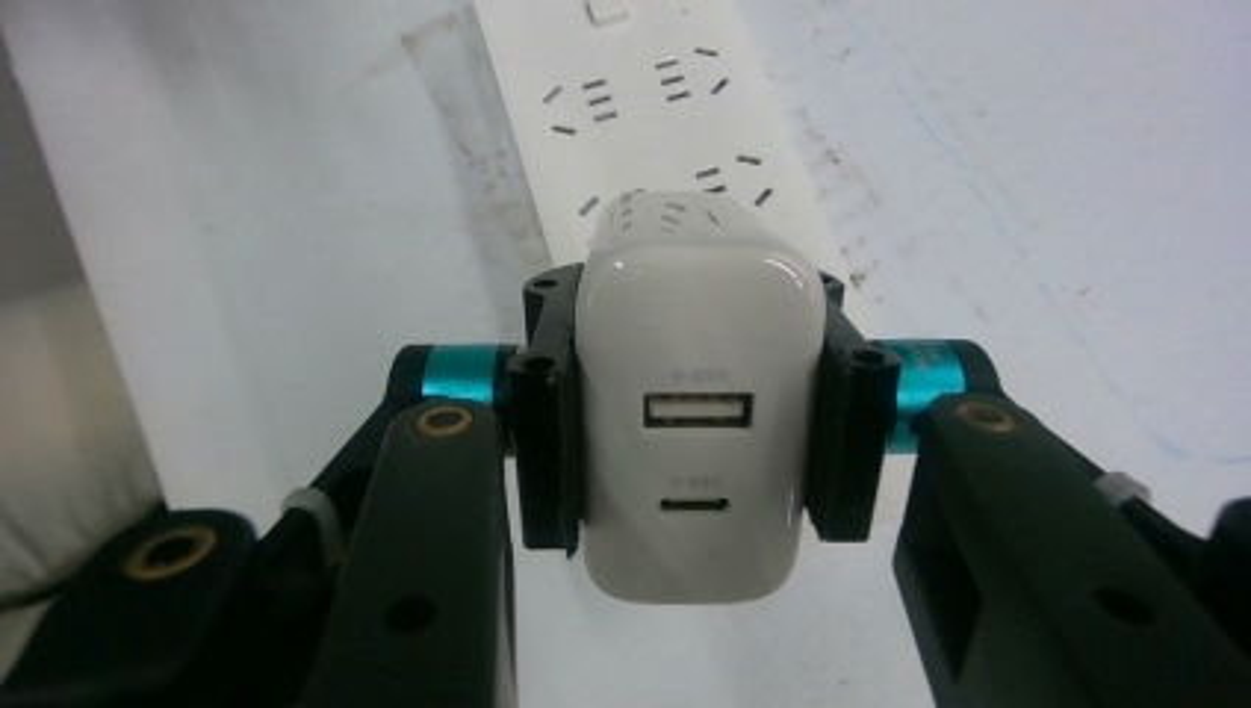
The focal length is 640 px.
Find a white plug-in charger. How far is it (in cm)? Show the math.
Location: (700, 296)
Edge pixels: (582, 396), (812, 396)
Size in the image = 812 − 582 = 230 px
Physical size ≈ 3.2 cm
Depth = focal length × physical size / size in the image = 640 × 3.2 / 230 = 8.9 cm
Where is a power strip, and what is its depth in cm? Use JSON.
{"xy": [641, 104], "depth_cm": 20.9}
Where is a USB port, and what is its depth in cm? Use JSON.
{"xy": [671, 408], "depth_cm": 8.9}
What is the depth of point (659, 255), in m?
0.083
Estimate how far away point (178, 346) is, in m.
0.222
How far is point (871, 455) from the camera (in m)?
0.087
